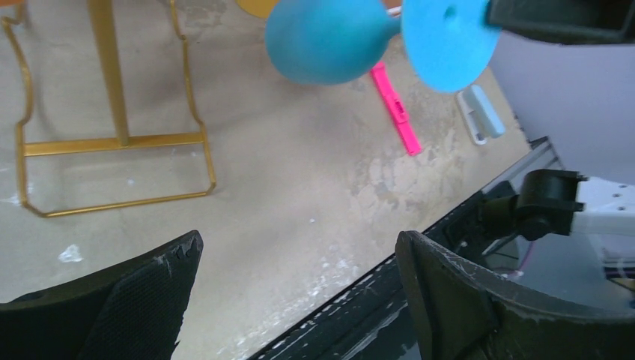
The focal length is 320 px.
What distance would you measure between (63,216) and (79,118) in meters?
0.102

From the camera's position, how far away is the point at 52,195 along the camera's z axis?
304 mm

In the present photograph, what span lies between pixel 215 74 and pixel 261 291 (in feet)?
0.891

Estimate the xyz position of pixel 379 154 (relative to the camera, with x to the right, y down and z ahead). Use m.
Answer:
(0.087, -0.044, 0.490)

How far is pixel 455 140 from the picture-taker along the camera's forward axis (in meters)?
0.573

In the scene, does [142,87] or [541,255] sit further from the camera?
[541,255]

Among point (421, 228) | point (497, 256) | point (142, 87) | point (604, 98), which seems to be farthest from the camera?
point (604, 98)

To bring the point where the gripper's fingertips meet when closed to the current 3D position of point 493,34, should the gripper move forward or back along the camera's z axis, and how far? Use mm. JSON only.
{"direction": "forward", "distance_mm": 30}

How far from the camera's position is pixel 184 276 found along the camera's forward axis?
12.8 cm

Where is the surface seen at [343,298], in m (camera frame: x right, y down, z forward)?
(0.027, 0.146, 0.406)

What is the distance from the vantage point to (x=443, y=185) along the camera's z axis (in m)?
0.533

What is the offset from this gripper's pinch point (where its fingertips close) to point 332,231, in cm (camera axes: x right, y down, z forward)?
(2.2, 3.8, 27.7)

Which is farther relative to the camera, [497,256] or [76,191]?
[497,256]

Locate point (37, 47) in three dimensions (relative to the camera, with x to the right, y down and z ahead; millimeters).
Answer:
(-293, -139, 328)

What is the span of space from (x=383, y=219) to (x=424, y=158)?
13.9cm

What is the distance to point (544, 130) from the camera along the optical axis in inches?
26.97

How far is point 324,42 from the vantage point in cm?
21.8

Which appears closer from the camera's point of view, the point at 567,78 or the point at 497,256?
the point at 497,256

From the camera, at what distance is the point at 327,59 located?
22.6cm

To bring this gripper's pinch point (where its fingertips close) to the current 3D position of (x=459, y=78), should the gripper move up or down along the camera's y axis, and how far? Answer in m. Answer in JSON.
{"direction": "up", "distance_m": 0.082}

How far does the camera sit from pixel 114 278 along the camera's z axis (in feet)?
0.292

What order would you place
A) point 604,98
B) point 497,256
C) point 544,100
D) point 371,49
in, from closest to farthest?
point 371,49
point 497,256
point 604,98
point 544,100

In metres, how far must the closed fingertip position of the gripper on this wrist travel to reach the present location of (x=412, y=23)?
0.113

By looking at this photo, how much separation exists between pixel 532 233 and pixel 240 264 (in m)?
0.393

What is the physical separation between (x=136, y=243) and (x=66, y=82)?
18.3 centimetres

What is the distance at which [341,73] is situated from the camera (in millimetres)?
235

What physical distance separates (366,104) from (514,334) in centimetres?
46.3
